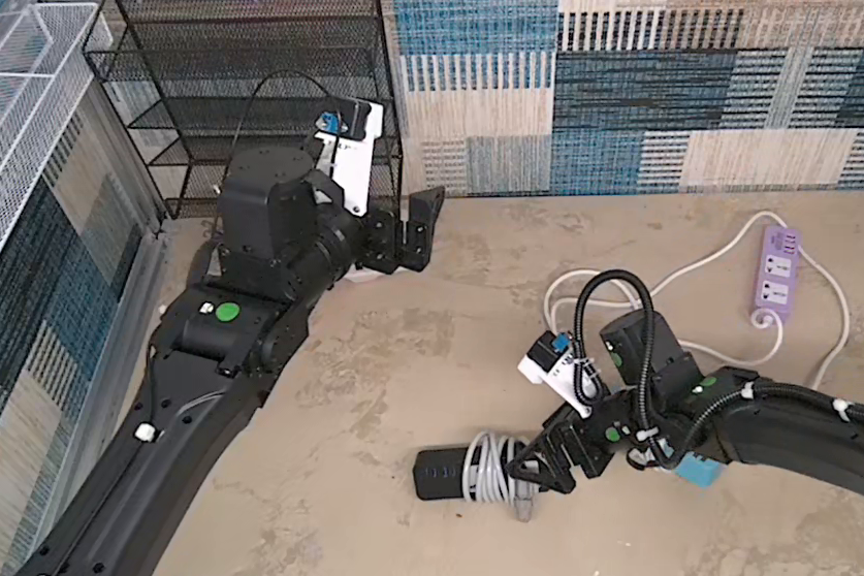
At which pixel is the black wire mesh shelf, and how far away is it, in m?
(205, 80), 1.102 m
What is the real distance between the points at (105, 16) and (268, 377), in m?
0.626
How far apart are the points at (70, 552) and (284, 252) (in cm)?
22.7
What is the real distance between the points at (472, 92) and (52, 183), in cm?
56.6
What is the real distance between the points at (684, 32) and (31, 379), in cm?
94.1
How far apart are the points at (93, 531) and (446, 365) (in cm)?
63.1
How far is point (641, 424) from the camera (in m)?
0.719
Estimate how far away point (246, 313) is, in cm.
52.6
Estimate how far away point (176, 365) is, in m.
0.504
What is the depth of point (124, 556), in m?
0.434
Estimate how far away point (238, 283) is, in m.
0.558
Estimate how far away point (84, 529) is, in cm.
43.4
